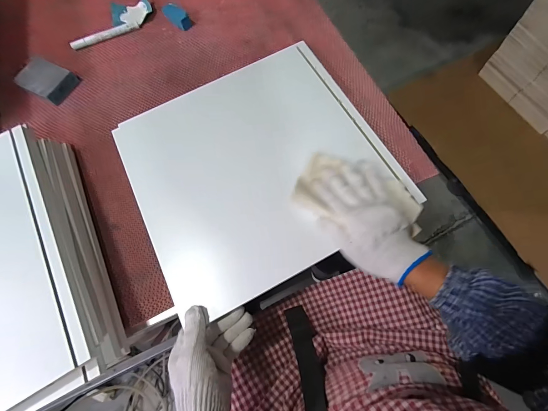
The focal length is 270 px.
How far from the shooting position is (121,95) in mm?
579

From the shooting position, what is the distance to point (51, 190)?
42.9cm

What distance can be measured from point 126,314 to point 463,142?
1322 millimetres

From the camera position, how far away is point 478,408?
24.4cm

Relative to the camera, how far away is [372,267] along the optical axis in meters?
0.331

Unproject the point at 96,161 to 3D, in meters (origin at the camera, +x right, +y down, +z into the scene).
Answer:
(-0.320, -0.079, 0.523)

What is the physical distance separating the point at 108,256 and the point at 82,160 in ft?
0.659

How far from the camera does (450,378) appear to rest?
34.3 cm

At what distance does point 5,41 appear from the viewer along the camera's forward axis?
0.671 meters

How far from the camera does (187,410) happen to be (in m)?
0.301

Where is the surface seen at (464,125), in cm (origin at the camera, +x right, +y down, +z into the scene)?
(81.2, -33.9, 111.4)

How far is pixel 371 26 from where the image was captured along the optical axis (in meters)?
1.409

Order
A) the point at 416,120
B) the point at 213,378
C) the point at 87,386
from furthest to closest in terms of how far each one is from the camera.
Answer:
1. the point at 416,120
2. the point at 87,386
3. the point at 213,378

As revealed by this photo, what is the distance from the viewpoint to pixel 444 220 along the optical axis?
3.574ft

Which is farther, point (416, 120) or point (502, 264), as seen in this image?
point (416, 120)

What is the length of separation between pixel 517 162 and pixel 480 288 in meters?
1.003

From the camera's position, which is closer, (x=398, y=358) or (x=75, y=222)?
(x=398, y=358)

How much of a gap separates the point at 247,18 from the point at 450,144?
1.026 m

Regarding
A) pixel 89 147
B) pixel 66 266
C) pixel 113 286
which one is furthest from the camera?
pixel 89 147

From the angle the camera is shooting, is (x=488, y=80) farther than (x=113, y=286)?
Yes

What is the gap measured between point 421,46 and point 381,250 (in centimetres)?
145.5

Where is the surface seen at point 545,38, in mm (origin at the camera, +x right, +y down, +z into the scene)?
(879, -538, 836)
